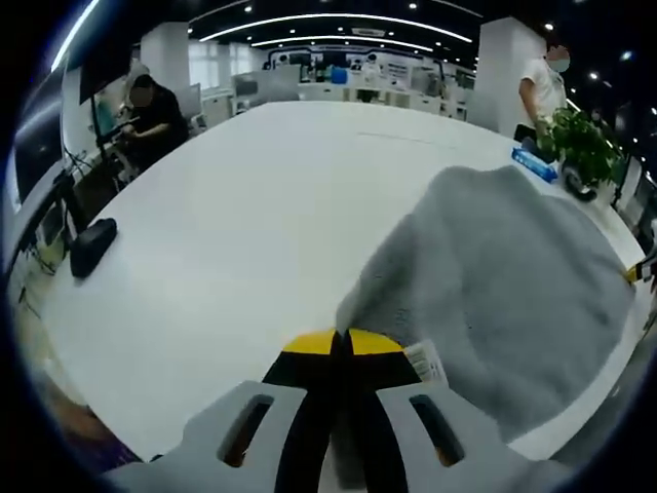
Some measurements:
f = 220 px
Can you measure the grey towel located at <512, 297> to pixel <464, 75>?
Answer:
582.8 cm
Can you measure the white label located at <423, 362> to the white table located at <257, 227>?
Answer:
17.1 cm
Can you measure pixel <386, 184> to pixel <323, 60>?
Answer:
602.8 cm
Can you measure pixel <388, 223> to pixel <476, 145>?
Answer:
54.4 cm
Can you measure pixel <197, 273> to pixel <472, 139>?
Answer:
79.2 cm
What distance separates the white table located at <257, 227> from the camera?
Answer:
19.2 cm
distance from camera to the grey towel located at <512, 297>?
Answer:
12.6 cm
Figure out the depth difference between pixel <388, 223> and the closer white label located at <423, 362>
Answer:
10.2 cm
